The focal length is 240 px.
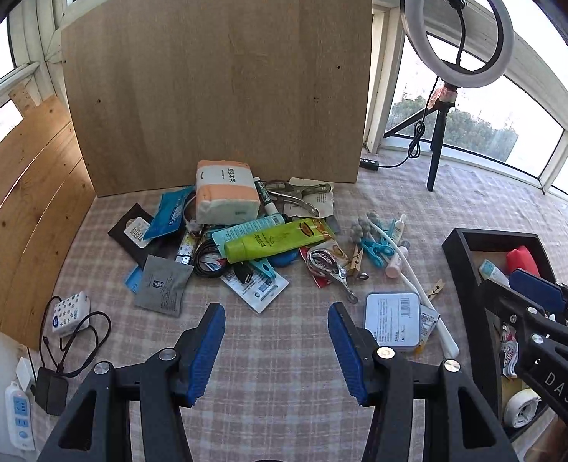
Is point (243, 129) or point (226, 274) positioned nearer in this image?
point (226, 274)

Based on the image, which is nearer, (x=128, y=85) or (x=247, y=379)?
(x=247, y=379)

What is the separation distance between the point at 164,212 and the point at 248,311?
20.8 centimetres

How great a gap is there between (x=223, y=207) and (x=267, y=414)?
252 millimetres

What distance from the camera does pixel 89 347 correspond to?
21.3 centimetres

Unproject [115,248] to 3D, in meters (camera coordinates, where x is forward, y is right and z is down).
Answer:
(0.318, -0.279, 0.024)

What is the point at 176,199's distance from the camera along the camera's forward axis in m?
0.37

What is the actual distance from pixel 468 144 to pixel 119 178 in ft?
2.84

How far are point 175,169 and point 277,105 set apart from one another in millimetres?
206

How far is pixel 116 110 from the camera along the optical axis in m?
0.29

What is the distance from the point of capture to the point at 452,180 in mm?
441

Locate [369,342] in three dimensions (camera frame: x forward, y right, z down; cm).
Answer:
(8.0, 3.4, 4.3)

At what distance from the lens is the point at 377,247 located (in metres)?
0.31

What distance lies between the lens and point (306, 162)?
38.2cm

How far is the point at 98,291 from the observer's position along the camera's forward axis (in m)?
0.27

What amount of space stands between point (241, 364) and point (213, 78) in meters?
0.38

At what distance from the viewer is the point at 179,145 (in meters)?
0.35

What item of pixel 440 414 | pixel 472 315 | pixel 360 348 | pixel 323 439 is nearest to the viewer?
pixel 440 414

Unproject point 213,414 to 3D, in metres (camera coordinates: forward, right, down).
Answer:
(0.187, -0.074, 0.194)

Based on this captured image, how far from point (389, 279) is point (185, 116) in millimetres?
387

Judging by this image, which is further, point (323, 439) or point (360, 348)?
point (323, 439)

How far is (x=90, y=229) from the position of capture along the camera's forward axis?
34.5cm

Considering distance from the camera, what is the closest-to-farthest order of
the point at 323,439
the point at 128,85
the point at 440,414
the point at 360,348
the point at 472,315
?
the point at 440,414
the point at 360,348
the point at 323,439
the point at 472,315
the point at 128,85
